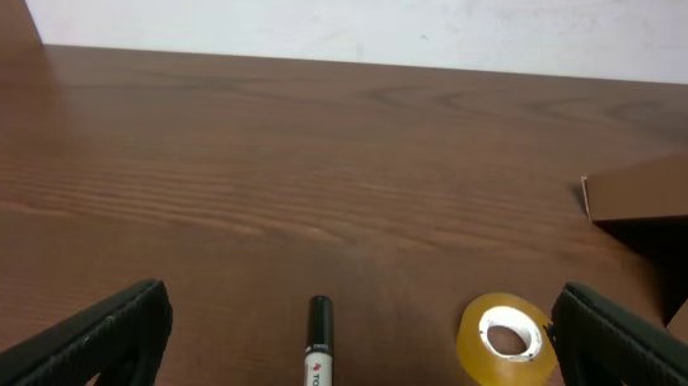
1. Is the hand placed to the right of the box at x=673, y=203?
No.
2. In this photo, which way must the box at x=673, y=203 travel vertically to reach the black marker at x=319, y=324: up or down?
Down.
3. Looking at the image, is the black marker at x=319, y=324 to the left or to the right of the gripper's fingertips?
Left.
